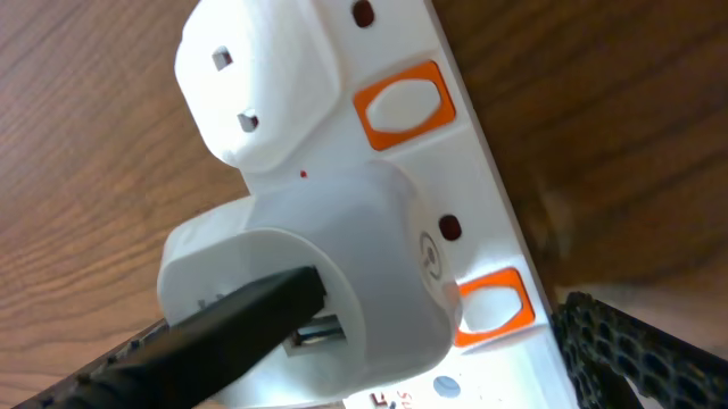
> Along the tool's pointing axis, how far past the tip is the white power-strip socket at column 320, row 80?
Approx. 22 millimeters
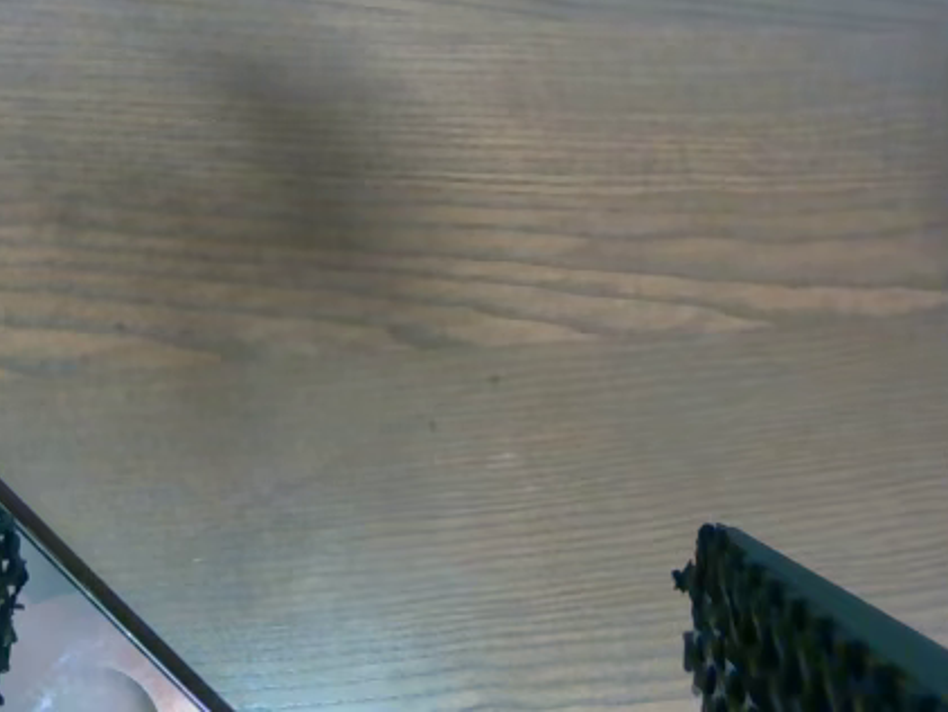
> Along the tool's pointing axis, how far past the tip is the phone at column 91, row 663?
Approx. 116 millimeters
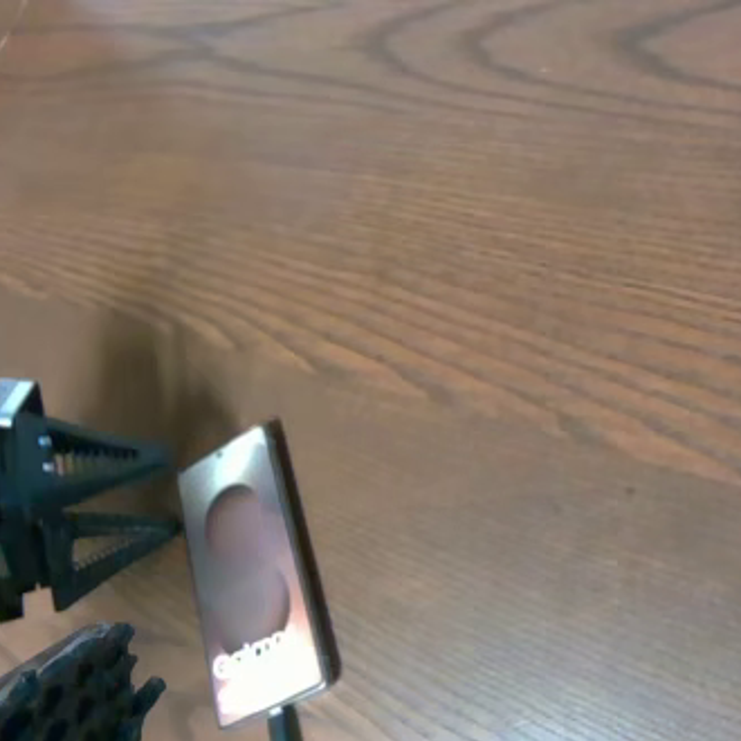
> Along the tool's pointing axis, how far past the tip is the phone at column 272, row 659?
Approx. 231 millimeters
